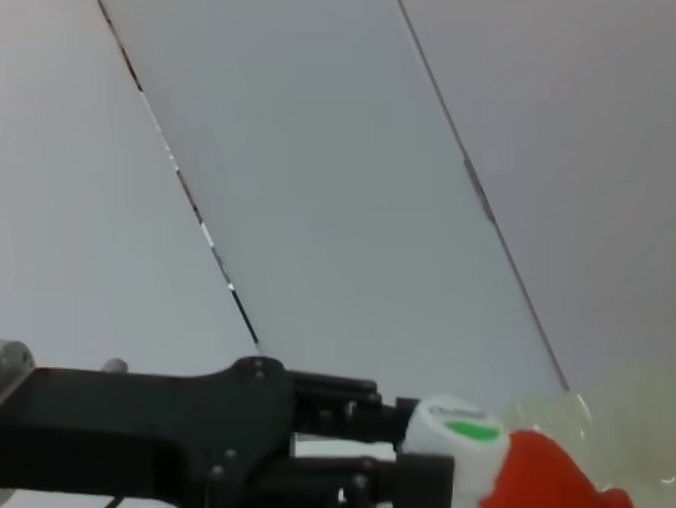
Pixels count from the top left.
Judging by eye, the spot at (x=459, y=283) is 674 mm from the camera.
The vector from the spot at (x=641, y=153) to the spot at (x=271, y=222) has a length of 395 mm.
The camera's distance to the fruit plate near (x=667, y=476) comes out to 503 mm.
Judging by eye, the spot at (x=641, y=153) is 520 mm from the camera.
The estimated depth of the orange near (x=542, y=498) from the camera is 436 mm.
Looking through the camera, the spot at (x=90, y=31) is about 901 mm away.
The distance of the orange near (x=542, y=498) from the fruit plate near (x=667, y=476) is about 107 mm.
The camera's distance to the spot at (x=271, y=222) comes out to 838 mm.
